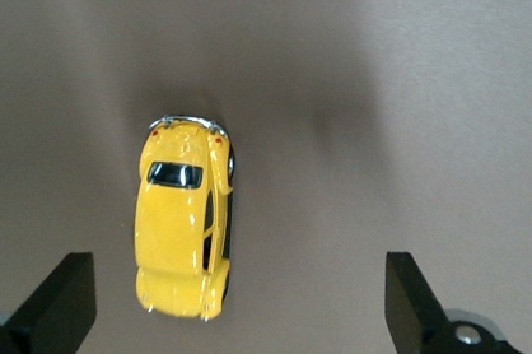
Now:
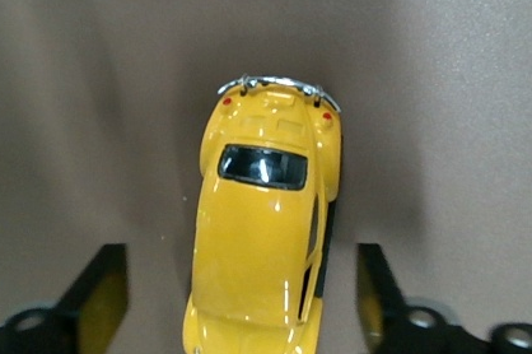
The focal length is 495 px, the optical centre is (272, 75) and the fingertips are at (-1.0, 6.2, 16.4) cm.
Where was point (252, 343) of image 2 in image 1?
[179, 290]
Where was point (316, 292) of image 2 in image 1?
[222, 252]
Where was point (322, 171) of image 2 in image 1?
[215, 175]
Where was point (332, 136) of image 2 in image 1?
[222, 153]
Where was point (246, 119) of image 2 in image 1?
[167, 144]
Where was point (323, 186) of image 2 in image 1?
[216, 184]
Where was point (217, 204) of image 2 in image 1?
[148, 201]
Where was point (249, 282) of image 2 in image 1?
[170, 250]
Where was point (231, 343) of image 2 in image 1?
[166, 291]
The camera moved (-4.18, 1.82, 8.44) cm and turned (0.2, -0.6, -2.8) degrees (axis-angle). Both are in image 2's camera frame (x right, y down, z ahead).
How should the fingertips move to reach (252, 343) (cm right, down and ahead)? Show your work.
Same point in image 1: (179, 290)
Lens distortion: small
With the camera's turn undone = (179, 290) rotated by (-0.2, 0.6, 2.8) degrees = (174, 287)
Parallax in x = 174 - 252 = -78 px
Pixels from centre = 174 - 272 = -98 px
Depth = (focal length × move right - pixels from centre × move ahead) / parallax = (495 × (-4.18) - (-98) × 8.44) / (-78) = (-2069.1 - (-827.12)) / (-78) = -1241.98 / (-78) = 15.9 cm
Right of the camera = (x - centre x) × depth / focal length = (252 - 272) × 15.9 / 495 = -0.6 cm
Down from the camera = (y - centre y) × depth / focal length = (343 - 75) × 15.9 / 495 = 8.6 cm
From the fingertips = (right, down, depth) - fingertips = (-0.6, 8.6, 15.9) - (-1.0, 6.2, 16.4) = (0.4, 2.4, -0.5) cm
If I closed now, would that point be between the fingertips? no
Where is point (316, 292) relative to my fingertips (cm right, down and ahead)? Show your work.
Same point in image 1: (222, 252)
Lens distortion: small
With the camera's turn undone = (222, 252) rotated by (-0.2, 0.6, 2.8) degrees = (219, 251)
Parallax in x = 219 - 316 = -97 px
Pixels from centre = 219 - 272 = -53 px
Depth = (focal length × move right - pixels from centre × move ahead) / parallax = (495 × (-4.18) - (-53) × 8.44) / (-97) = (-2069.1 - (-447.32)) / (-97) = -1621.78 / (-97) = 16.7 cm
Right of the camera = (x - centre x) × depth / focal length = (316 - 272) × 16.7 / 495 = 1.5 cm
Down from the camera = (y - centre y) × depth / focal length = (292 - 75) × 16.7 / 495 = 7.3 cm
From the fingertips = (right, down, depth) - fingertips = (1.5, 7.3, 16.7) - (-1.0, 6.2, 16.4) = (2.5, 1.1, 0.3) cm
If I closed now, would that point be between the fingertips? maybe
